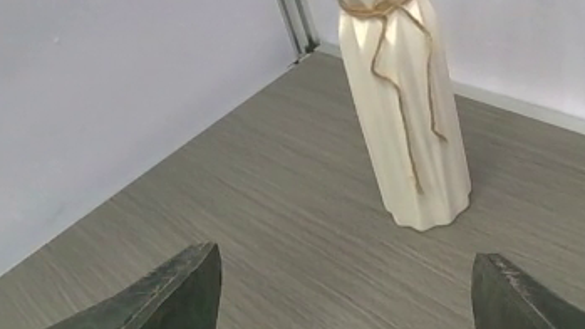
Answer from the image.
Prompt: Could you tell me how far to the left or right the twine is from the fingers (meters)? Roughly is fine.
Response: Right: 0.02 metres

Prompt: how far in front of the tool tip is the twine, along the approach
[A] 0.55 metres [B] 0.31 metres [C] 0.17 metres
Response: B

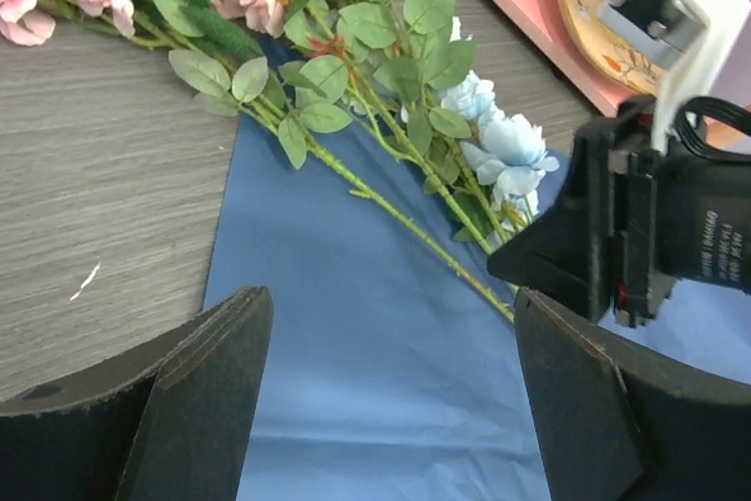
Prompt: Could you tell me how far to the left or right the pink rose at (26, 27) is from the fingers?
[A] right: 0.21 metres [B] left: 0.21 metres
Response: B

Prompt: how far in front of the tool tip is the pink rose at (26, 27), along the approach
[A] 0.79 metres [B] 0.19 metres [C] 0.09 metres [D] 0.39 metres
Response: B

